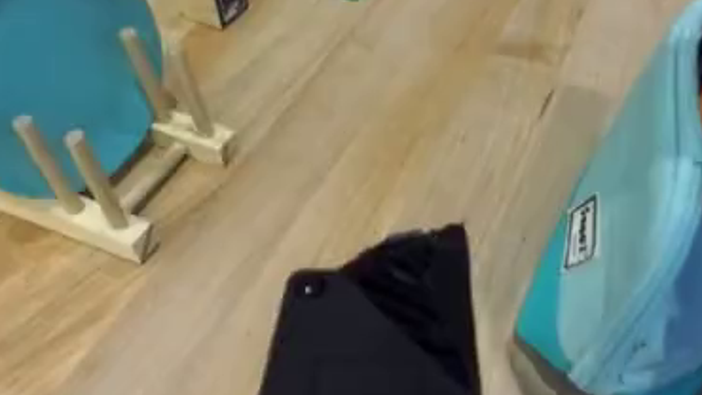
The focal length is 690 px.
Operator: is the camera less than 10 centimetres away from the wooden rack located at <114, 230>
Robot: no
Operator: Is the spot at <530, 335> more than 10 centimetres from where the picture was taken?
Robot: yes
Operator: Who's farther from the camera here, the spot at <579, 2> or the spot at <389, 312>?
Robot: the spot at <579, 2>
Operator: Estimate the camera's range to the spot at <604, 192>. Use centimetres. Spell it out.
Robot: twenty-eight centimetres
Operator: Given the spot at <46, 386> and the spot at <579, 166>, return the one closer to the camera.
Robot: the spot at <46, 386>
